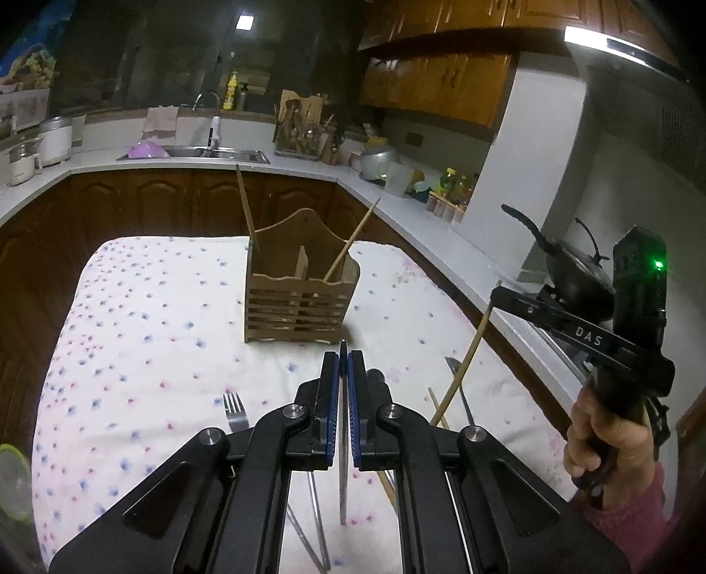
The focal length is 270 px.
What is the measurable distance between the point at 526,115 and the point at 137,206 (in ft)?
5.596

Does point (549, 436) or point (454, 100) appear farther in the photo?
point (454, 100)

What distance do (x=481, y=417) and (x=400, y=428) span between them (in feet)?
1.313

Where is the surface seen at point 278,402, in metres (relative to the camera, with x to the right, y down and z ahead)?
(-0.076, 0.140, 0.311)

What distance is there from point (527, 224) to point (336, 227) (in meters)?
0.949

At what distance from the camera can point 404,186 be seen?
4.194 feet

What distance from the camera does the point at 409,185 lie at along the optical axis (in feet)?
4.452

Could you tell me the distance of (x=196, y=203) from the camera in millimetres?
1134

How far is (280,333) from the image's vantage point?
1.270 ft

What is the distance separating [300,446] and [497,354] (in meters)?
0.622

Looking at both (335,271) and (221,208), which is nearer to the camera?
(335,271)

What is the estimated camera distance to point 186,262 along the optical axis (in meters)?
0.486

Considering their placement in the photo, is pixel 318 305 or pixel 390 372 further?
pixel 390 372

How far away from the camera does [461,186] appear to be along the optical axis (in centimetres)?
122.0

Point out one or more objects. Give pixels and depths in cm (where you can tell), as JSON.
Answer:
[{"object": "floral tablecloth", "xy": [132, 318], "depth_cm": 33.2}, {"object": "thin metal utensil", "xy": [342, 477]}, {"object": "wooden utensil caddy", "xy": [300, 304], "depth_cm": 36.7}]

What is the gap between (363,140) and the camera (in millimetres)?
1761

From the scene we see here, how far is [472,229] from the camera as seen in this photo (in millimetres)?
970

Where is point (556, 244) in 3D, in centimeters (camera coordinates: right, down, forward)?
(58.6, -12.3, 55.7)
